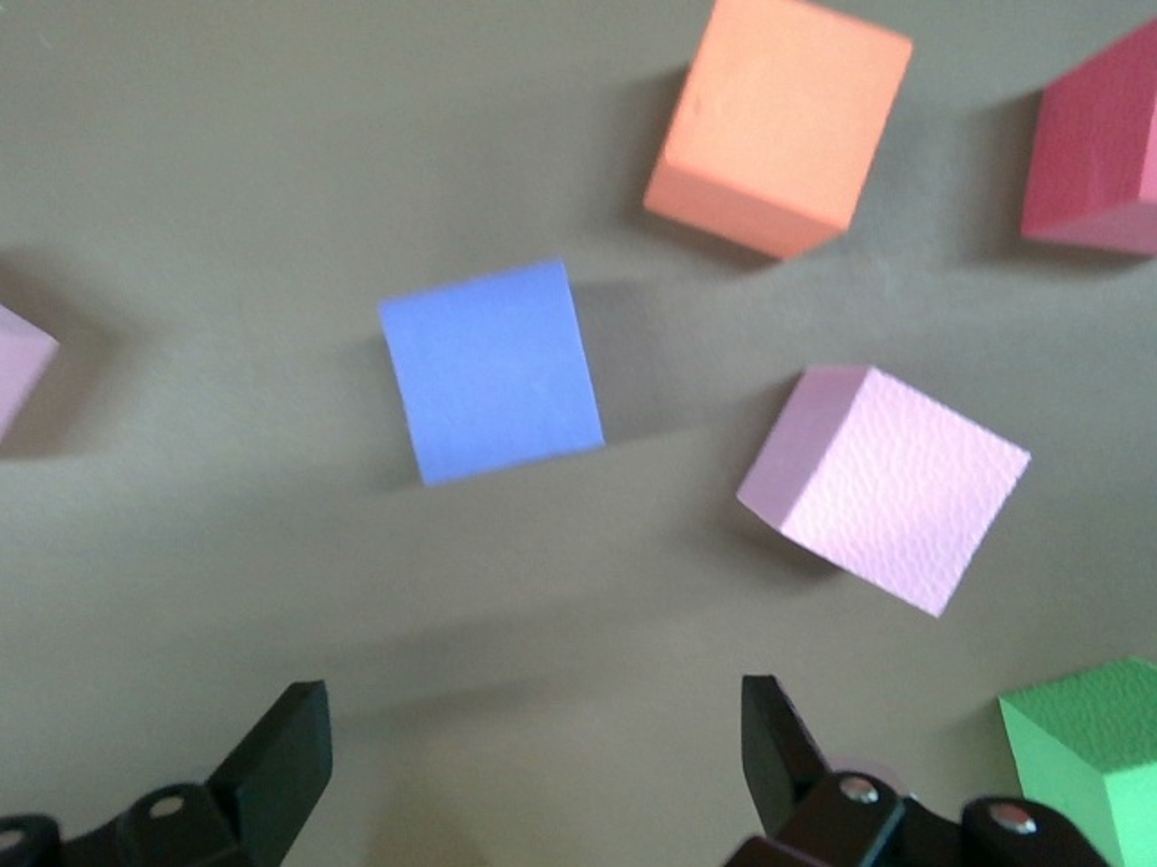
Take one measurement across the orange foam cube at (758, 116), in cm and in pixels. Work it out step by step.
True size ~ 6.2 cm
Endpoints: (684, 90), (871, 157)
Apparent size = sqrt((871 - 684)**2 + (157 - 90)**2) = 199 px
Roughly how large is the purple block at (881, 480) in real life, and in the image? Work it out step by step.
True size ~ 8.0 cm
Endpoints: (778, 423), (982, 536)
Apparent size = sqrt((982 - 778)**2 + (536 - 423)**2) = 233 px
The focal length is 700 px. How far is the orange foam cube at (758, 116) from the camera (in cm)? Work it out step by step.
Depth = focal length * true size / apparent size = 700 * 6.2 / 199 = 21.8 cm
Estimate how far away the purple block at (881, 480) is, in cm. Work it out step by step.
Depth = focal length * true size / apparent size = 700 * 8.0 / 233 = 24.0 cm
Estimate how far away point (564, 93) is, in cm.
26.9
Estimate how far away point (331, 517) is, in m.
0.282
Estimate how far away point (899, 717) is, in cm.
29.3
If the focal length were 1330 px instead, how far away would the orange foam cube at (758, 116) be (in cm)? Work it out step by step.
Depth = focal length * true size / apparent size = 1330 * 6.2 / 199 = 41.4 cm
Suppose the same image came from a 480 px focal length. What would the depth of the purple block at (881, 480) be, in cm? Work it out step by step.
Depth = focal length * true size / apparent size = 480 * 8.0 / 233 = 16.5 cm
